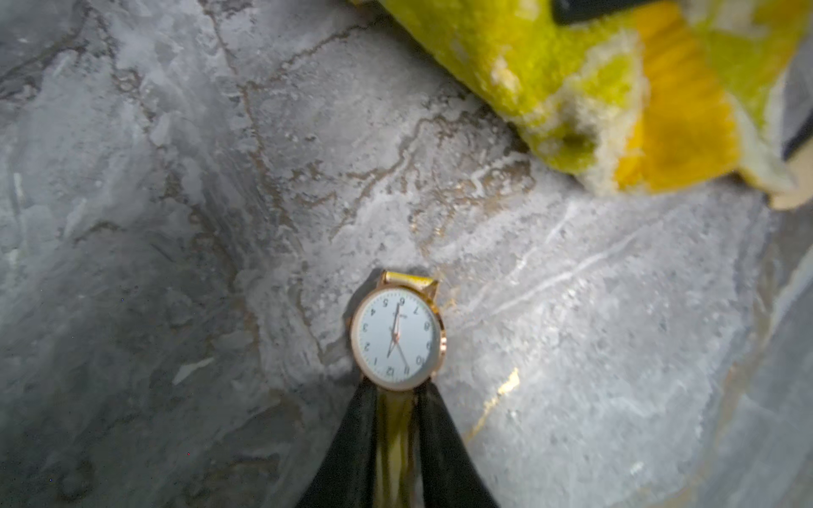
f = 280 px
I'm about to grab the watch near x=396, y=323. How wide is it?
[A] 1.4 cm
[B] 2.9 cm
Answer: B
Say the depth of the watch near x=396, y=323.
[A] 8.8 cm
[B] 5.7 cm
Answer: A
